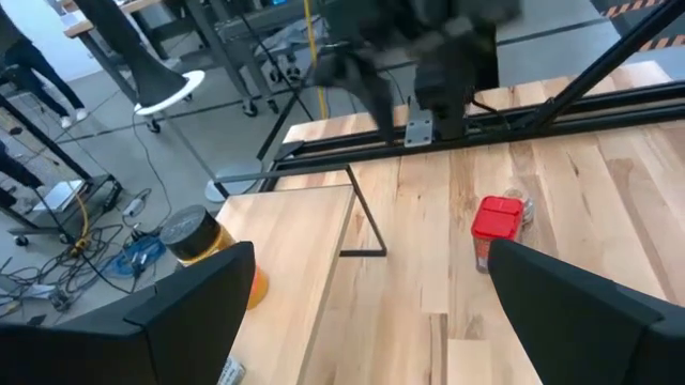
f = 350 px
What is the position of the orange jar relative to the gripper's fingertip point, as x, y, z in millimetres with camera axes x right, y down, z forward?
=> -132, 13, 170
